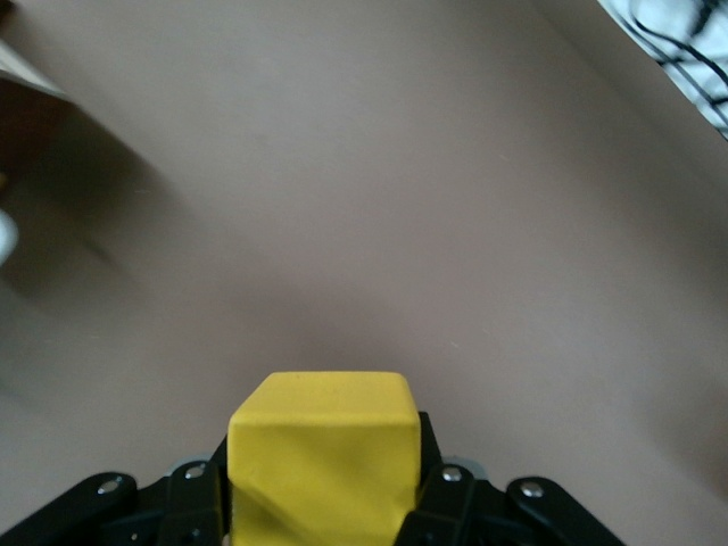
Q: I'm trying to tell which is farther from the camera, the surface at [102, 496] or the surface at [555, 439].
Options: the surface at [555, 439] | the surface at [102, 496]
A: the surface at [555, 439]
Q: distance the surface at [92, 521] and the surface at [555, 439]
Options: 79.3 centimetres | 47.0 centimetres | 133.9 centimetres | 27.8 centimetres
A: 47.0 centimetres
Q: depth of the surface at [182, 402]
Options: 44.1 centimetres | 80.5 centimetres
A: 44.1 centimetres
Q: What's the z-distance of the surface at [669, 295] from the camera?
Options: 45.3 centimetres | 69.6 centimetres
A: 45.3 centimetres
